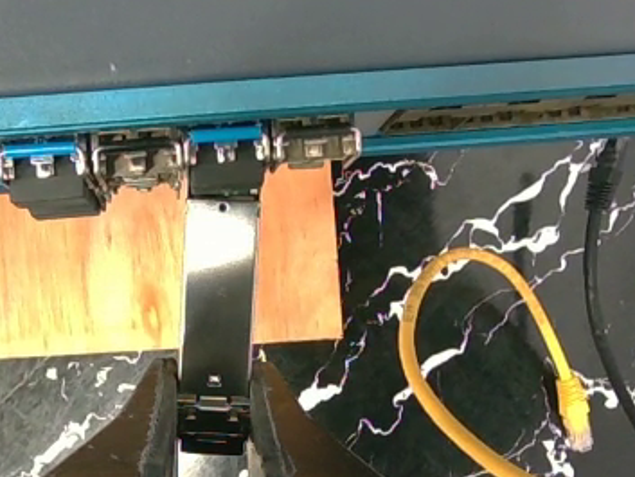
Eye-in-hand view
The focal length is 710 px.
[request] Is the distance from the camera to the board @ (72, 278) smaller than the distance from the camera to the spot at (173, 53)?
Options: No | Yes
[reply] No
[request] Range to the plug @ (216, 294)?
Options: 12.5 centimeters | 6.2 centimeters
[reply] 12.5 centimeters
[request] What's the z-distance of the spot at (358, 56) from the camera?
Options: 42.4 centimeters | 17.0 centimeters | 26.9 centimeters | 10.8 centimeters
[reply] 10.8 centimeters
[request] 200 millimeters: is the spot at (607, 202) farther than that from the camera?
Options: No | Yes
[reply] Yes
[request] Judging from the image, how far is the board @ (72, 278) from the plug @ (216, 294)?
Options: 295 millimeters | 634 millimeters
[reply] 295 millimeters
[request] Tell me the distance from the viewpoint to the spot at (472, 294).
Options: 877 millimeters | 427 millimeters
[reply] 427 millimeters
